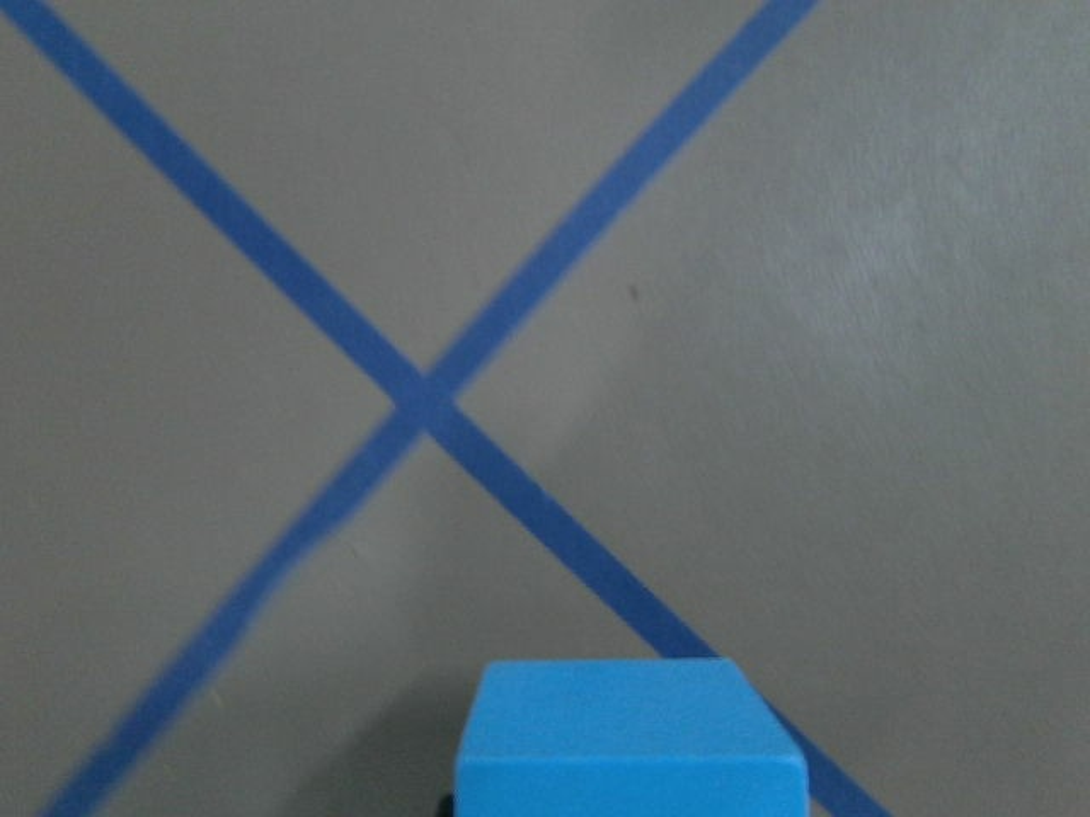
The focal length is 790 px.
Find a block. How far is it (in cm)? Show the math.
Pixel: (566, 739)
Edge pixels: (462, 737), (789, 737)
Apparent size = 789 − 462 = 327 px
Physical size ≈ 5.1 cm
Distance from the camera = focal length × physical size ÷ apparent size = 790 × 5.1 ÷ 327 = 12.3 cm
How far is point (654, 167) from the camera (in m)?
0.204
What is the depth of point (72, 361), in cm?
20.1
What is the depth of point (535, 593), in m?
0.197
